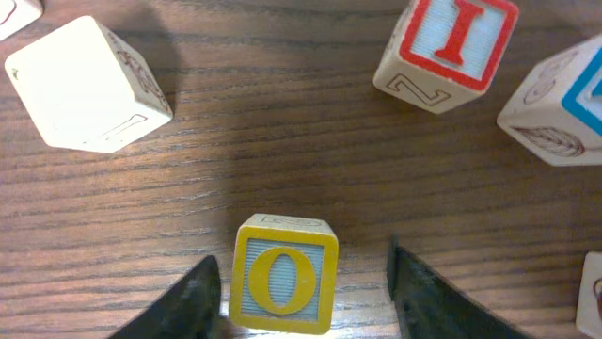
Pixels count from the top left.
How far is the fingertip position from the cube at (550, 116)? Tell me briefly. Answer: Close to 9.5 cm.
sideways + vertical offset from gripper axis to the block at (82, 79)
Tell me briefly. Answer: Shift 6.3 cm left and 5.8 cm up.
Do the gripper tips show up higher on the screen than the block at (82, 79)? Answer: No.
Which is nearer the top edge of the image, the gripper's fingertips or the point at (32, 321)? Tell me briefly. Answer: The gripper's fingertips are closer to the top edge than the point at (32, 321).
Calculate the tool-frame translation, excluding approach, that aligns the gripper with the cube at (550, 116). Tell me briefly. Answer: You'd move 8.0 cm right and 4.6 cm up.
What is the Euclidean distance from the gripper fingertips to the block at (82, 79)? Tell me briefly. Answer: Close to 8.8 cm.
